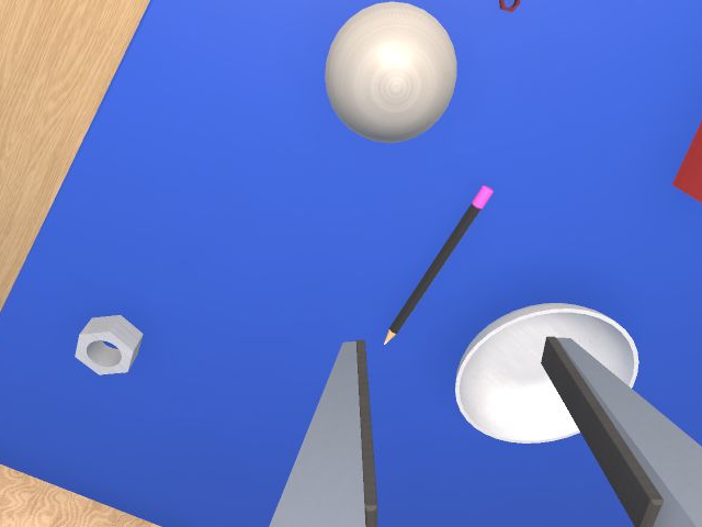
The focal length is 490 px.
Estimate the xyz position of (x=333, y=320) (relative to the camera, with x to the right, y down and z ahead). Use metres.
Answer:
(-0.013, 0.043, 0.366)

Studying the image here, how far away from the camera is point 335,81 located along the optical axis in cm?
23.2

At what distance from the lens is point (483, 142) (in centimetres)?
30.0

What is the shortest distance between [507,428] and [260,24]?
33.8 centimetres

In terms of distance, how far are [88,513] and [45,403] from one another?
0.13 m

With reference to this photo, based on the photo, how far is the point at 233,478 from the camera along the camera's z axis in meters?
0.46

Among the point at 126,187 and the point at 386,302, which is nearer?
the point at 126,187

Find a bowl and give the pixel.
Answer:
(518,378)

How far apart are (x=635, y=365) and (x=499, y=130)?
7.68 inches

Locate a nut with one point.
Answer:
(511, 8)

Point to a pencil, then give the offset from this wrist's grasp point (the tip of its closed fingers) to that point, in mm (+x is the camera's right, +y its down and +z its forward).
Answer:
[440, 259], offset (42, -19, 242)

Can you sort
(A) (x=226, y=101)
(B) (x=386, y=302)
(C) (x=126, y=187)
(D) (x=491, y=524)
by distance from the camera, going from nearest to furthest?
(A) (x=226, y=101) < (C) (x=126, y=187) < (B) (x=386, y=302) < (D) (x=491, y=524)

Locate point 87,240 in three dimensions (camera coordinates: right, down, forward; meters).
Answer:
(-0.180, -0.015, 0.331)

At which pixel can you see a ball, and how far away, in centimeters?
(391,71), 21.7 centimeters

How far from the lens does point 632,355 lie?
1.122 ft

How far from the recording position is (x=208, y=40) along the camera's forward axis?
27.0cm

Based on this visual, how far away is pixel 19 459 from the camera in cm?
44.0

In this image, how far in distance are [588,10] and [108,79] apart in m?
1.05

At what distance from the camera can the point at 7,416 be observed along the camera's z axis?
413 millimetres

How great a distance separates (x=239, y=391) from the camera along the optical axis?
401mm
